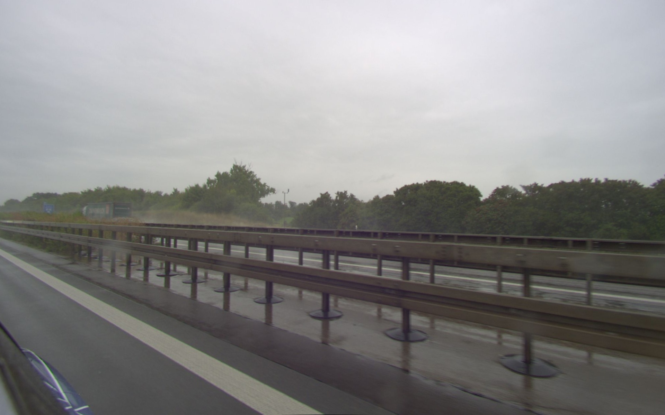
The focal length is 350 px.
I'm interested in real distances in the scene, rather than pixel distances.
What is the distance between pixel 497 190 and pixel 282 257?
2060cm

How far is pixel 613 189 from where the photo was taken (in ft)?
69.6

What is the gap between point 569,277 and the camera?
3.02 m

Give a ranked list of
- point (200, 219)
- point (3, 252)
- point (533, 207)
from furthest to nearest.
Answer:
point (200, 219) > point (533, 207) > point (3, 252)

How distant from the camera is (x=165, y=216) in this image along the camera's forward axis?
6661cm

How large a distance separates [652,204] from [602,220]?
317cm

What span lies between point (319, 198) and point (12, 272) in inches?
1176

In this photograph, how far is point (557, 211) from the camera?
24889 millimetres

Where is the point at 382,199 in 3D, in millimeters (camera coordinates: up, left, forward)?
(688, -5357, 33546)

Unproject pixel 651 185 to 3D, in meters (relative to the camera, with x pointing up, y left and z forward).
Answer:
(1.26, -20.03, 21.34)

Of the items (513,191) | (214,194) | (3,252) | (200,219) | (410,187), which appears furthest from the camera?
(214,194)

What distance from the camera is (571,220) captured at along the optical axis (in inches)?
877

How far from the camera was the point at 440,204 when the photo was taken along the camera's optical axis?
2866 centimetres

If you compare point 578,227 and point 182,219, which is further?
point 182,219

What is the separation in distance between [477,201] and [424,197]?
421 cm

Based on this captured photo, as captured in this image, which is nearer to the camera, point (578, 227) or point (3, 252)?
point (3, 252)

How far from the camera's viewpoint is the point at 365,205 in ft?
112

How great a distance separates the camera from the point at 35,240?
60.7 ft

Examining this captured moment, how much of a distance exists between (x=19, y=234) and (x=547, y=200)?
34.4m

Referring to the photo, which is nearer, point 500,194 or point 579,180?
point 579,180

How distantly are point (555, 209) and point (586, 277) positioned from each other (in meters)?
25.4

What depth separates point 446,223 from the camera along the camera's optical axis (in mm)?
27746

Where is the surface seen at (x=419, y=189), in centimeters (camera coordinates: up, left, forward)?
(143, -819, 3070)
